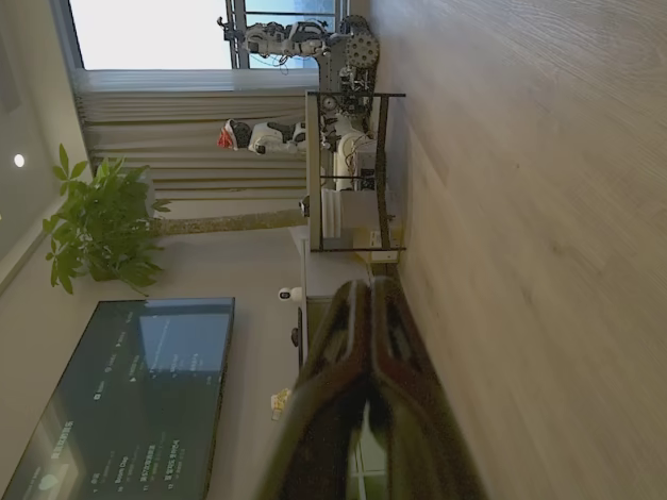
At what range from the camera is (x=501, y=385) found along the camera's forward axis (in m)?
1.409

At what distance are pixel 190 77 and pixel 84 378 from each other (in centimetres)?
216.1

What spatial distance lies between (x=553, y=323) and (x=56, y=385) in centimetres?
255.6

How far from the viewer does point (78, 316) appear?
3181 millimetres

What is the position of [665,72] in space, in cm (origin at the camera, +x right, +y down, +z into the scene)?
(44.5, -23.6, 66.7)

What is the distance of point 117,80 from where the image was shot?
3798mm

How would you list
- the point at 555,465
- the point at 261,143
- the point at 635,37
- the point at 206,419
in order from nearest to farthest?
the point at 635,37 → the point at 555,465 → the point at 206,419 → the point at 261,143

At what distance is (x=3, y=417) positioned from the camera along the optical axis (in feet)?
8.805

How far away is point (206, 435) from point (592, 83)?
2.141 m

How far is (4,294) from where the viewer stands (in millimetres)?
3357

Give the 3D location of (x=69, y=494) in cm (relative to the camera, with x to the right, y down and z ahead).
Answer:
(-108.4, 100.4, 231.2)

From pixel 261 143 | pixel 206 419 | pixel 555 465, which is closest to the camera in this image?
pixel 555 465

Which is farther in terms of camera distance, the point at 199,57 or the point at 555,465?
the point at 199,57

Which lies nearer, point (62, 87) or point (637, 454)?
point (637, 454)

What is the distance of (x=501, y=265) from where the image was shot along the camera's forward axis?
1.344 metres

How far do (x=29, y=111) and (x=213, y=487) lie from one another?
2.981 metres

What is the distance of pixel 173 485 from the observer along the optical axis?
2.252 m

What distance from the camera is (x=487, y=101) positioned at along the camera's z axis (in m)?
1.360

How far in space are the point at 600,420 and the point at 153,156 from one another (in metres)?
3.657

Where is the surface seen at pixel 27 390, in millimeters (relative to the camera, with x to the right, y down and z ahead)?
(-1536, 705, 2796)

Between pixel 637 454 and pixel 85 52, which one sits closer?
pixel 637 454

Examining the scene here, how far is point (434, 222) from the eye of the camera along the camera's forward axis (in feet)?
6.569

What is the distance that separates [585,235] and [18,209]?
12.598ft
